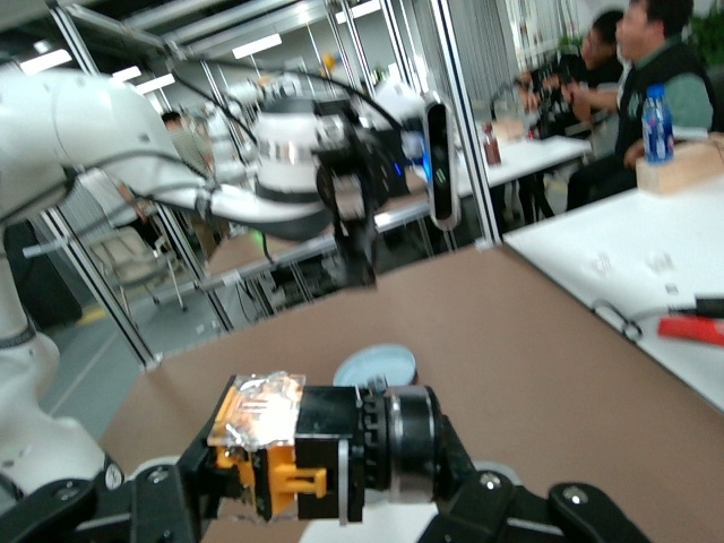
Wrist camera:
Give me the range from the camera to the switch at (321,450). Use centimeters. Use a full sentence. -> The picture puts the switch at (321,450) at a depth of 11.6 centimeters.
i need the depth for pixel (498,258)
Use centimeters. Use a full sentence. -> The depth at pixel (498,258) is 127.4 centimeters.
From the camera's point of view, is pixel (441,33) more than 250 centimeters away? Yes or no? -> No
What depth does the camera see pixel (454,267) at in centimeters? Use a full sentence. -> The camera is separated from pixel (454,267) by 131.2 centimeters.
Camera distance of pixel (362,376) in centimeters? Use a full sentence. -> From the look of it, pixel (362,376) is 95.2 centimeters from the camera.
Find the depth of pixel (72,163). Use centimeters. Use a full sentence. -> Measured from the camera, pixel (72,163) is 46.0 centimeters away.
